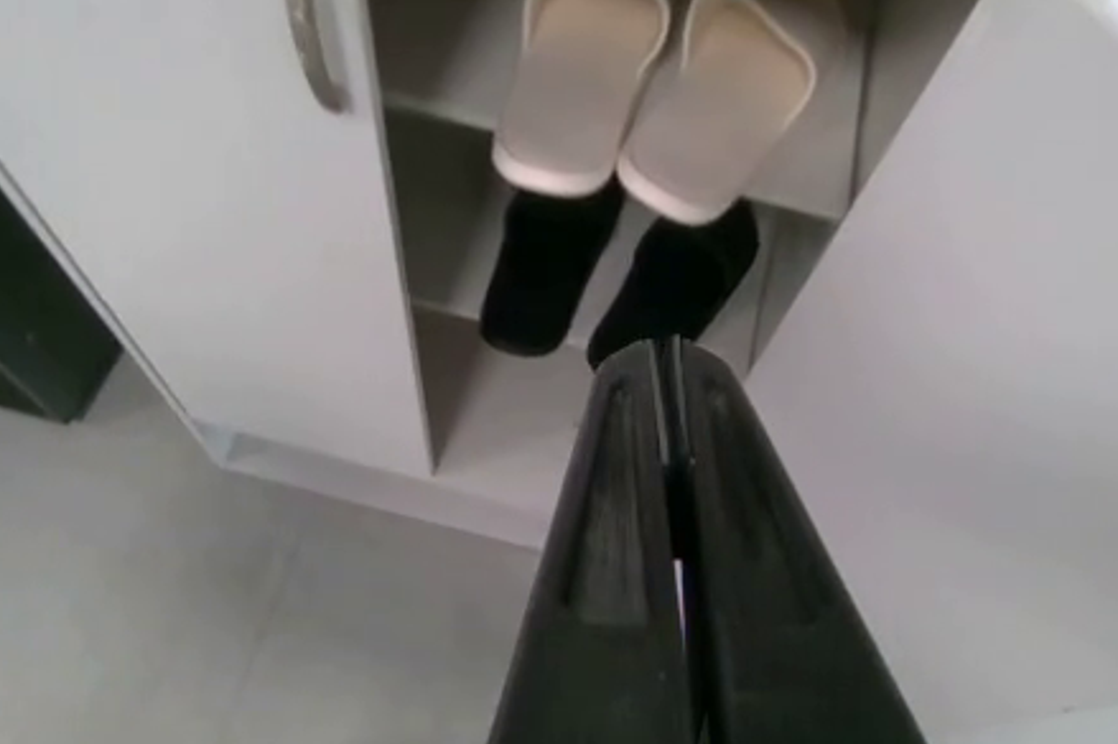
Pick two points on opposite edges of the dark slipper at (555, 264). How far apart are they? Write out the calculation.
Real span ≈ 8.3 cm
Edges: (502, 247), (589, 276)
Span in pixels = √((589 - 502)² + (276 - 247)²) = 92 px
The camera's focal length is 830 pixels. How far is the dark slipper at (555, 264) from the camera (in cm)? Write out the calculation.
Distance from the camera = focal length × real span / span in pixels = 830 × 8.3 / 92 = 74.9 cm
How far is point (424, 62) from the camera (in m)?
0.56
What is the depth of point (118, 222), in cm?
62.0
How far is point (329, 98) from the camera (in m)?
0.45
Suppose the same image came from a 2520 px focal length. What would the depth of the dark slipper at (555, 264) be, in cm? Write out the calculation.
Distance from the camera = focal length × real span / span in pixels = 2520 × 8.3 / 92 = 227.3 cm
